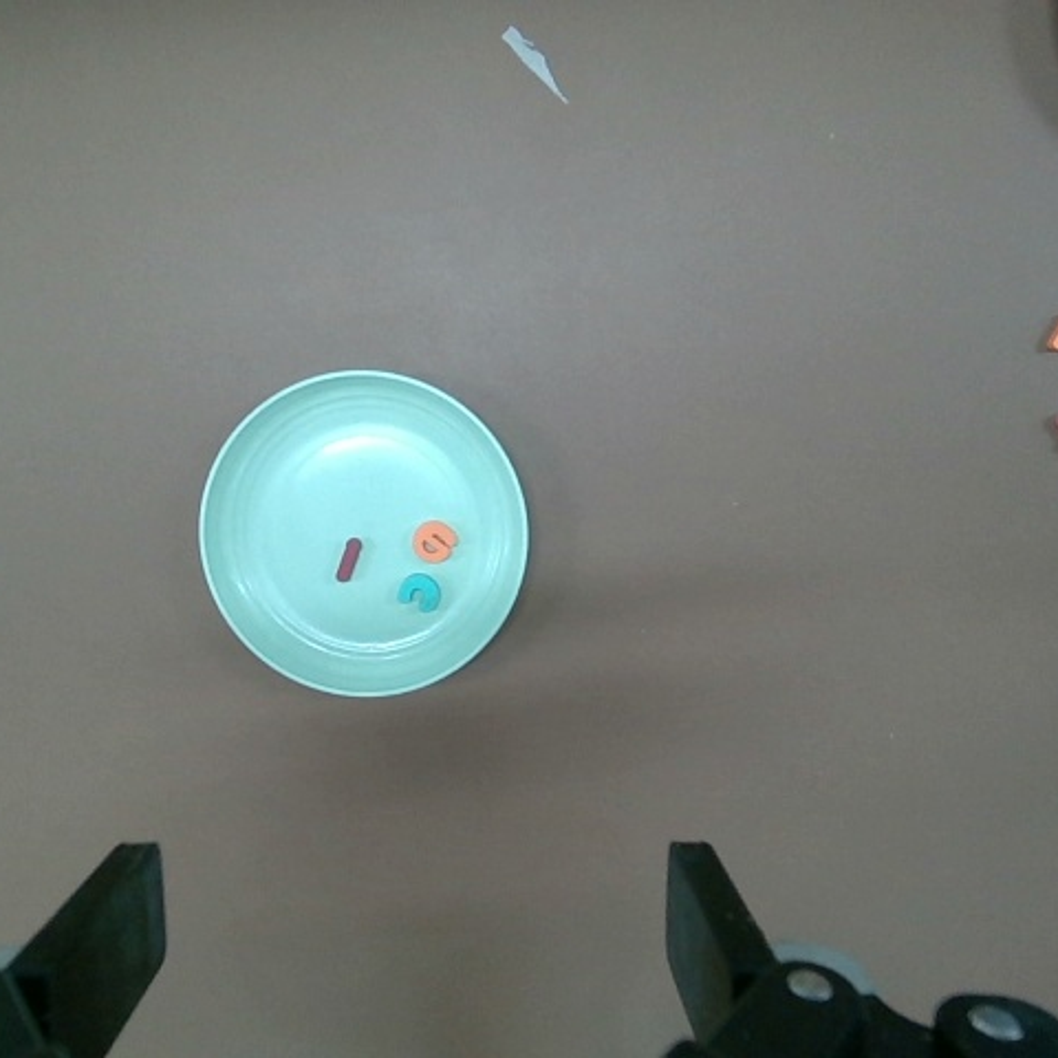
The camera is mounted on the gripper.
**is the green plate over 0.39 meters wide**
no

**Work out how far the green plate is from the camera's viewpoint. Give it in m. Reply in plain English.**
The green plate lies at roughly 0.525 meters from the camera.

